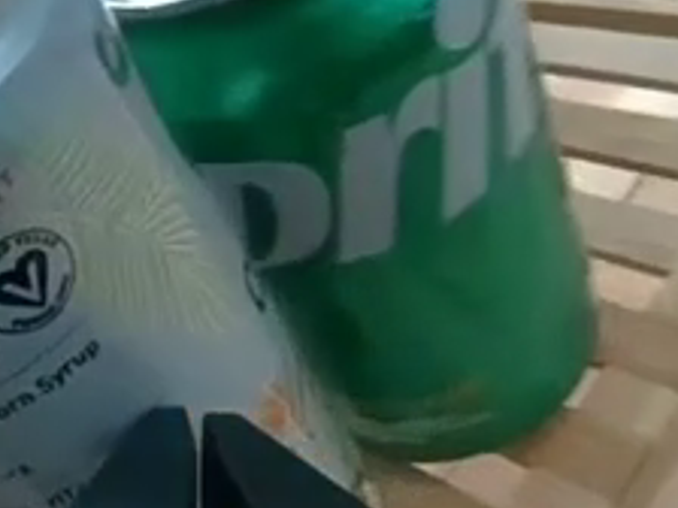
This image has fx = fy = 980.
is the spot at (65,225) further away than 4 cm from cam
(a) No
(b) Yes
(b)
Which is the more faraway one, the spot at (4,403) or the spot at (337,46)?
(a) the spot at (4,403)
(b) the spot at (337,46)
(b)
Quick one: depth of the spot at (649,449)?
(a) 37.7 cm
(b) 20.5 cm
(b)
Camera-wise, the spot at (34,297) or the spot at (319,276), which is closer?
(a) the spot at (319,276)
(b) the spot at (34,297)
(b)
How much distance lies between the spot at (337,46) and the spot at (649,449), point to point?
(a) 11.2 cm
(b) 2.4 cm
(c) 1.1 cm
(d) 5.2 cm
(a)
